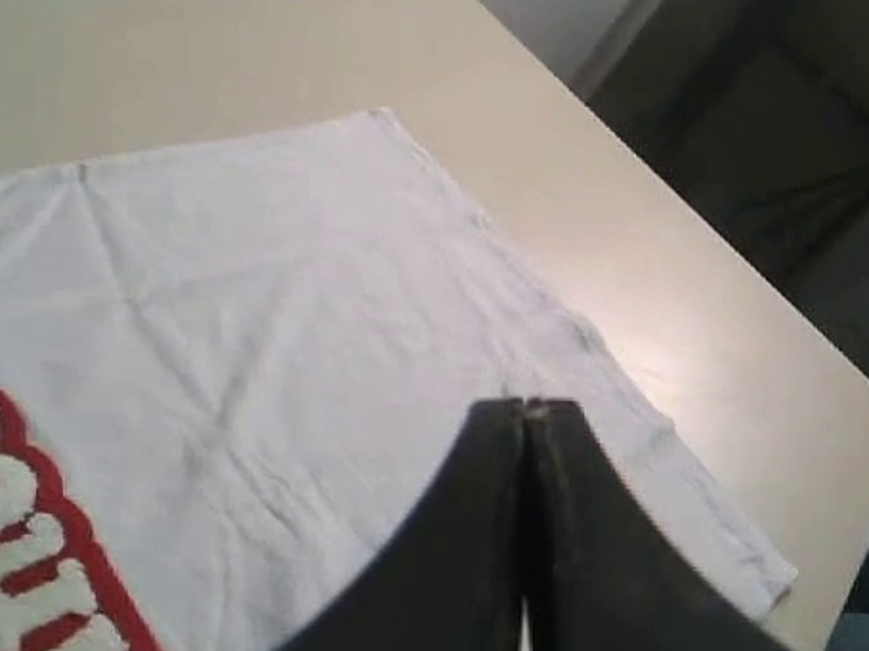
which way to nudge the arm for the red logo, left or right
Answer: left
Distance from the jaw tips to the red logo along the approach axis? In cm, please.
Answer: 20.0 cm
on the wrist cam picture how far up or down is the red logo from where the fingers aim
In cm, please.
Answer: down 22.4 cm
